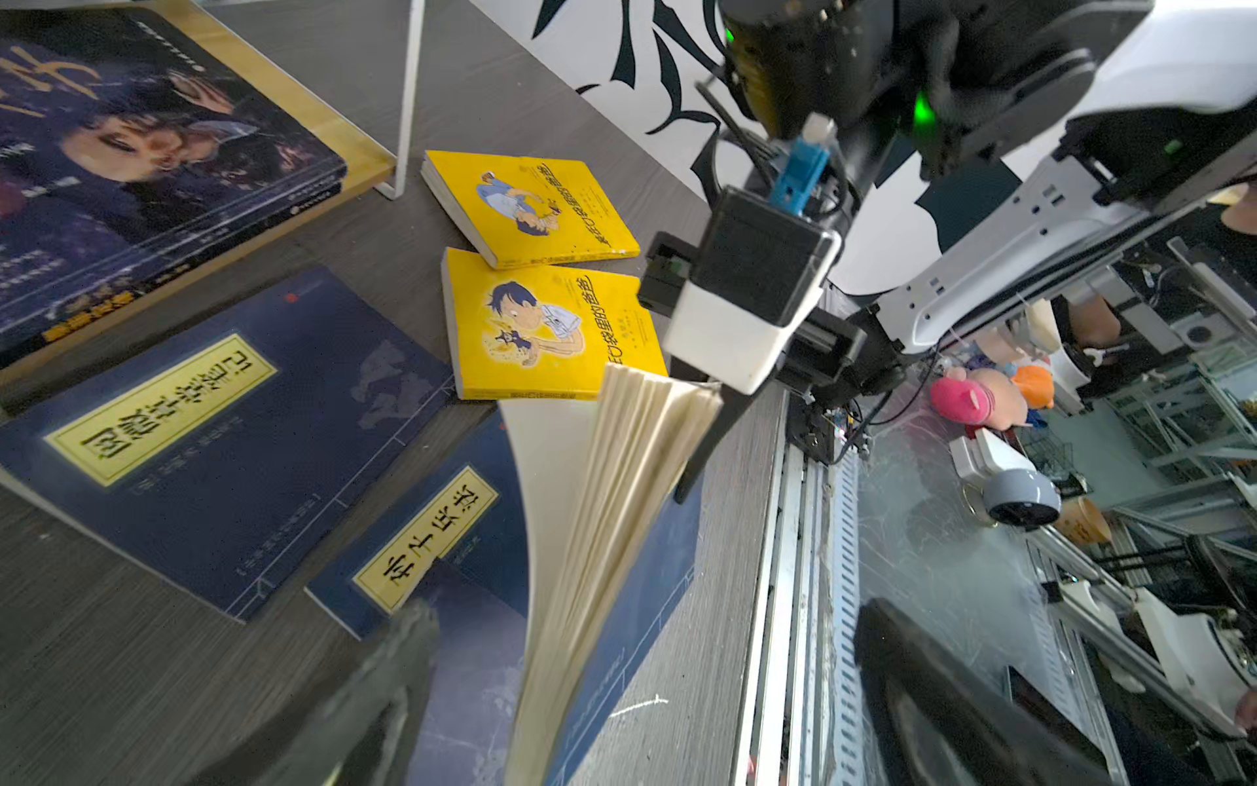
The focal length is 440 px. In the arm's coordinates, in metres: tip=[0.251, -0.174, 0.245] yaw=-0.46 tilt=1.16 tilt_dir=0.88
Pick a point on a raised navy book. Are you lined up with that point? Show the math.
Raised navy book: pixel (613, 509)
Spot straight below the gripper: (590, 647)
Offset right in the image ≈ -0.003 m
Offset up in the image ≈ 0.027 m
Image right, in the arm's axes = (cos(yaw), sin(yaw)) = (cos(-0.46), sin(-0.46)) = (0.896, -0.444)
Image up, in the arm's axes = (-sin(yaw), cos(yaw)) = (0.444, 0.896)
Move = offset right · image right + offset up · image up = -0.003 · (0.896, -0.444) + 0.027 · (0.444, 0.896) = (0.009, 0.026) m
New position = tip + move = (0.251, -0.174) + (0.009, 0.026) = (0.260, -0.148) m
Distance to move = √(0.009² + 0.026²) = 0.028 m
Lined up (within 0.02 m)? 0.028 ≥ 0.02, so no
